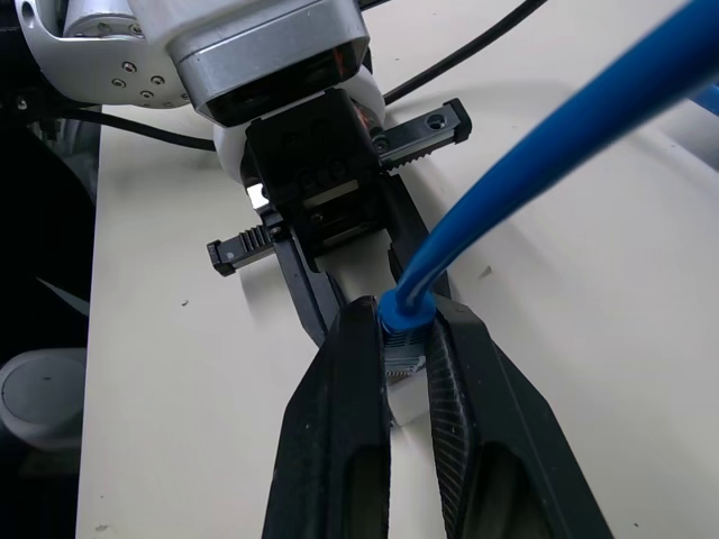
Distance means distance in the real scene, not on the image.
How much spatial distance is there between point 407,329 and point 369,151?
2.71 inches

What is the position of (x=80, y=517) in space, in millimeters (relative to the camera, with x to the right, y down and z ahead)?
(-98, 89, 156)

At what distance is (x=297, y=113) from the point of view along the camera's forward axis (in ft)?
0.441

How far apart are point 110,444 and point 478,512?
0.525 feet

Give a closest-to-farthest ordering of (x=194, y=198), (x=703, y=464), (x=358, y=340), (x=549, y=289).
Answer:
(x=358, y=340) → (x=703, y=464) → (x=549, y=289) → (x=194, y=198)

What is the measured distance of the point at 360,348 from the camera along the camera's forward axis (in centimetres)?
7.3

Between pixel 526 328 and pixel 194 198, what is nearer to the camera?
pixel 526 328

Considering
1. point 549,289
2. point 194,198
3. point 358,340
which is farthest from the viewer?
point 194,198

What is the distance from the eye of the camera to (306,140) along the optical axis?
13.4 centimetres

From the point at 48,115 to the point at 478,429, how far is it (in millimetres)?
241

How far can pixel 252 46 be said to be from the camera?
0.086m

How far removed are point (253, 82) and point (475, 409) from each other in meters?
0.073

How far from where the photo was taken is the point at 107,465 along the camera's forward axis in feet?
0.549

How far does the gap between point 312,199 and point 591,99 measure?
4.03 inches

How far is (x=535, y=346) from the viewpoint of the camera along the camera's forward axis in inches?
6.16

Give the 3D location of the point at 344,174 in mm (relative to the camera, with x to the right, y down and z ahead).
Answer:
(-3, -28, 132)

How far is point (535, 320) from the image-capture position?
16.2 centimetres

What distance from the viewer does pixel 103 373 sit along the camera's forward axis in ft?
0.635

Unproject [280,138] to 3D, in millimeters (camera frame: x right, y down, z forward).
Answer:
(-22, -39, 134)

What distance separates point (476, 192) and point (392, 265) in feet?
0.335

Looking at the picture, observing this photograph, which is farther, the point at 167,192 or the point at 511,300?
the point at 167,192

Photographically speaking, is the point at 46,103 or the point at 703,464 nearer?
the point at 703,464

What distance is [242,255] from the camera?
17.0 centimetres
